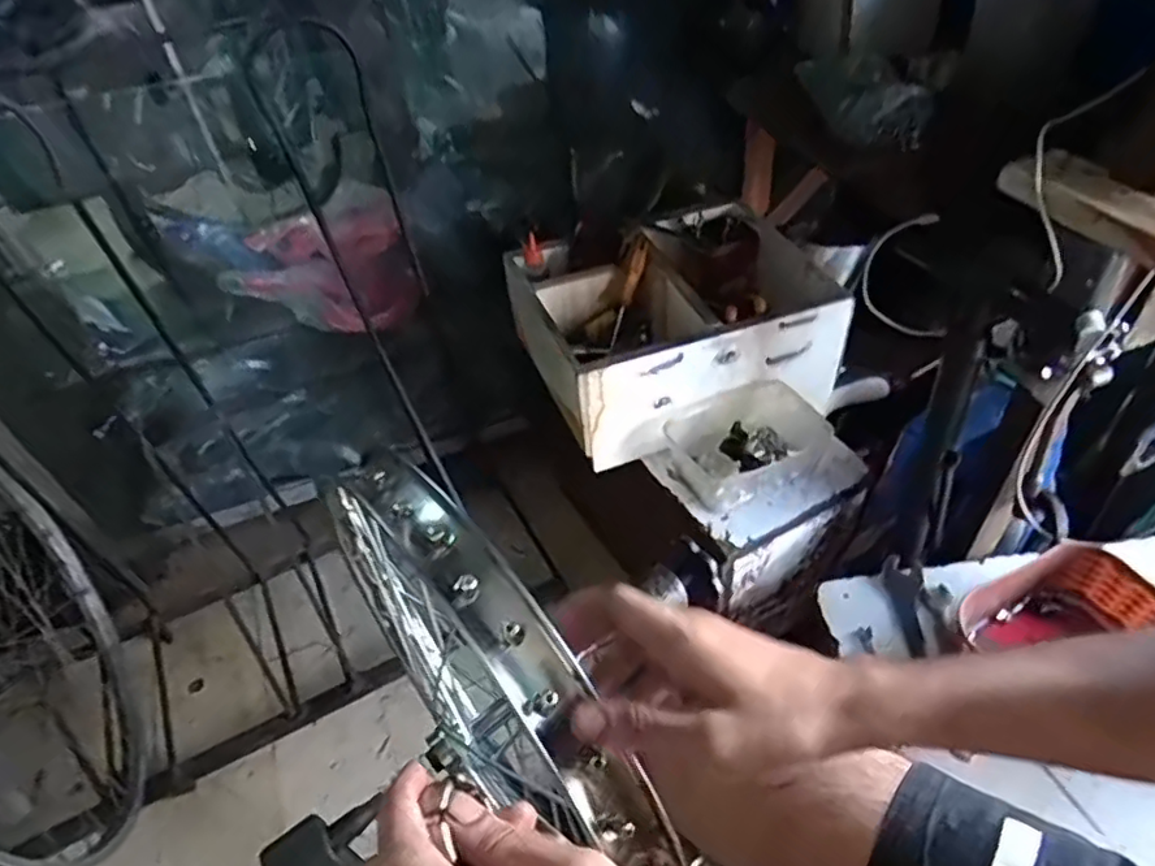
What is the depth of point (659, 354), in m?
0.899
